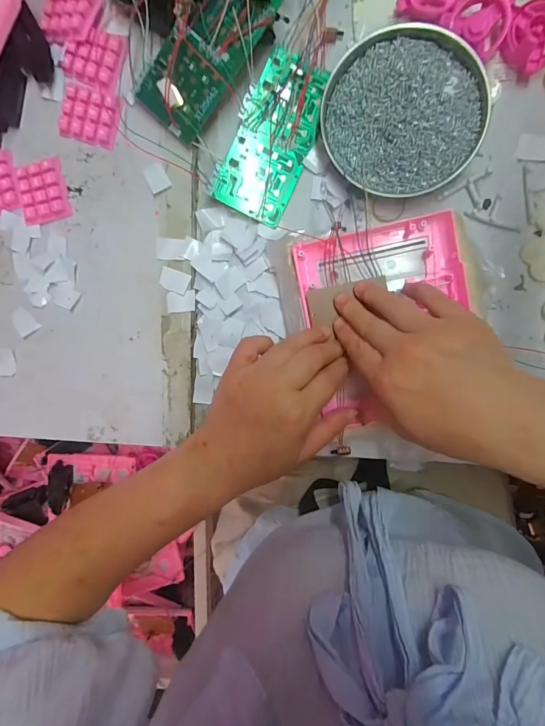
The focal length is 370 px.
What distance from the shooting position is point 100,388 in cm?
38.1

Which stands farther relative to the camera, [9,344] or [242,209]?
[9,344]

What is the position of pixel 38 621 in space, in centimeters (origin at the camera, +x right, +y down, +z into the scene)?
(-16.8, 18.6, 26.4)

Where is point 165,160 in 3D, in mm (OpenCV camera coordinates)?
(-103, -195, 354)

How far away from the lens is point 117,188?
365mm

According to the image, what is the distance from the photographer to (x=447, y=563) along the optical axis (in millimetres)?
255

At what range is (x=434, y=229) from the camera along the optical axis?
1.003 ft

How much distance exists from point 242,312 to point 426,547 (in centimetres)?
25.4

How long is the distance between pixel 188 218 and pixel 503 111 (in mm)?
300

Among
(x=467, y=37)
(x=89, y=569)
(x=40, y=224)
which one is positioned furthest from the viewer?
(x=40, y=224)

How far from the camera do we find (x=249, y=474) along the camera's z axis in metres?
0.271

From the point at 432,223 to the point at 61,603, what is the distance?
411 millimetres

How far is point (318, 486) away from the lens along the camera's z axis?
0.398m

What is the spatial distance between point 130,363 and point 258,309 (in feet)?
0.463

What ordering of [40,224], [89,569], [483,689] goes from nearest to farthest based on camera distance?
[483,689], [89,569], [40,224]

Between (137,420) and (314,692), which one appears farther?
(137,420)

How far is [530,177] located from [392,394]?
0.819ft

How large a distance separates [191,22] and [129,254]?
0.664ft

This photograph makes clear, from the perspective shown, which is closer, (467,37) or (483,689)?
(483,689)

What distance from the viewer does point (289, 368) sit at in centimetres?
26.6

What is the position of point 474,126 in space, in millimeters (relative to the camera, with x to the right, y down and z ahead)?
(169, -198, 308)

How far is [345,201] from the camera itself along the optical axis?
347 millimetres

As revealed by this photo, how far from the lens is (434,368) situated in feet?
0.756
